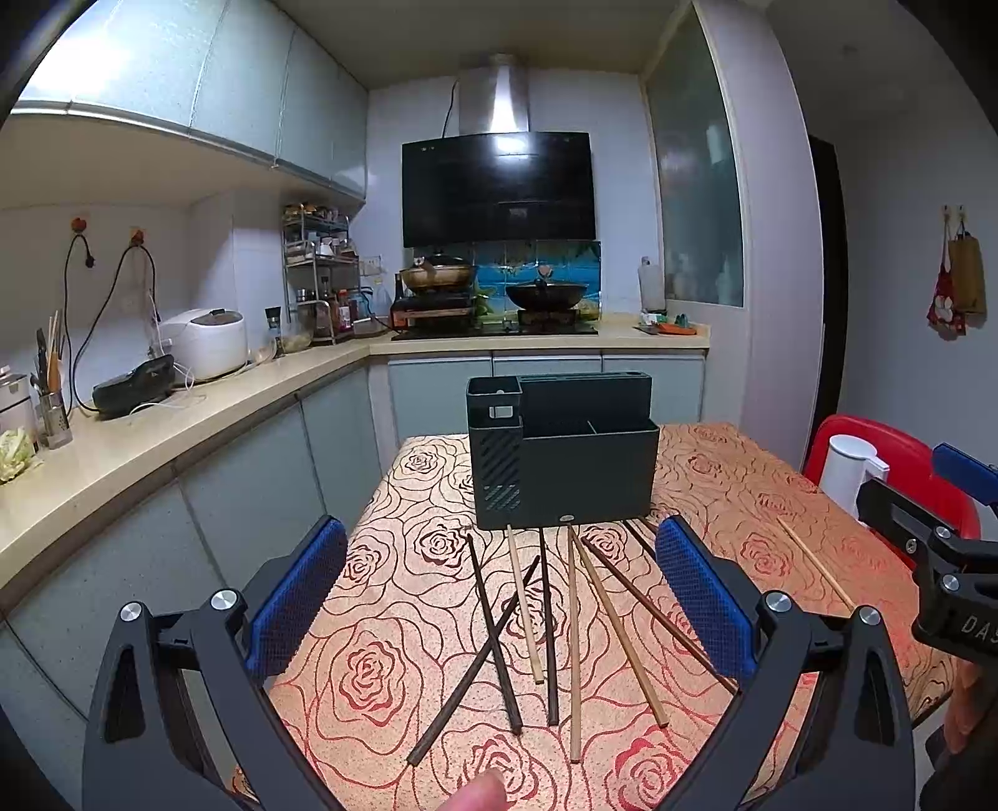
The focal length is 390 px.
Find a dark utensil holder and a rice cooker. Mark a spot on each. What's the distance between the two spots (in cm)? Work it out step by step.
Dark utensil holder: pixel (562, 448), depth ~ 40.0 cm
Rice cooker: pixel (206, 342), depth ~ 83.5 cm
Offset across the image ~ 91.6 cm
Depth offset = 83.5 - 40.0 = 43.5 cm
Straight-line distance = sqrt(offset across the image**2 + depth offset**2) = sqrt(91.6**2 + 43.5**2) = 101.4 cm
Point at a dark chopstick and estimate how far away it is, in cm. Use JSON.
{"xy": [452, 702], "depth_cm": 21.7}
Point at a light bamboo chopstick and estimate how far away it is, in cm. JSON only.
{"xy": [597, 584], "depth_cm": 32.8}
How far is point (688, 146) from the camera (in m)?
1.071
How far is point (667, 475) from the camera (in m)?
0.527
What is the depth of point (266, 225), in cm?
113.6
